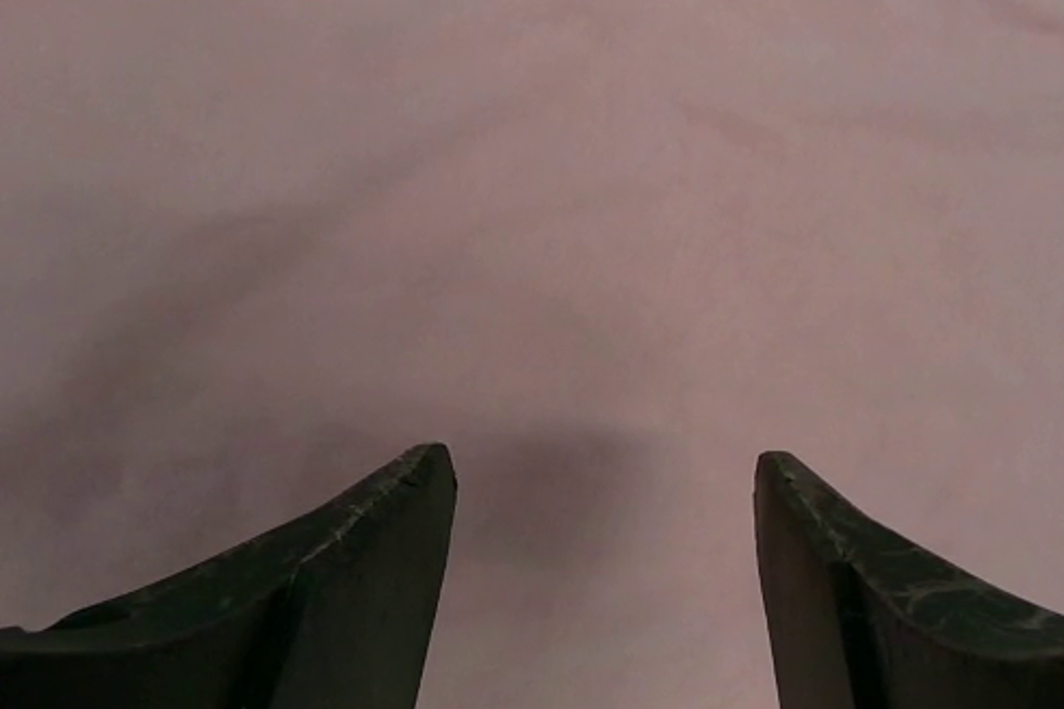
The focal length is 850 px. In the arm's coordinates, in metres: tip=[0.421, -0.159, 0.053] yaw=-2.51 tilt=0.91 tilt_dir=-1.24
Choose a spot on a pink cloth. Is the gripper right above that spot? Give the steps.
Pink cloth: pixel (618, 172)
Where the gripper would land: (545, 447)
Offset right in the picture ~ 0.016 m
Offset up in the picture ~ 0.060 m
Picture right, in the arm's axes = (cos(yaw), sin(yaw)) = (cos(-2.51), sin(-2.51)) = (-0.807, -0.590)
Picture up, in the arm's axes = (-sin(yaw), cos(yaw)) = (0.590, -0.807)
Move = offset right * picture right + offset up * picture up = 0.016 * (-0.807, -0.590) + 0.060 * (0.590, -0.807) = (0.022, -0.058) m
Target = tip + move = (0.421, -0.159) + (0.022, -0.058) = (0.443, -0.217) m
Length of the move = sqrt(0.022**2 + (-0.058)**2) = 0.062 m
Lined up (within 0.02 m)? 0.062 >= 0.02, so no
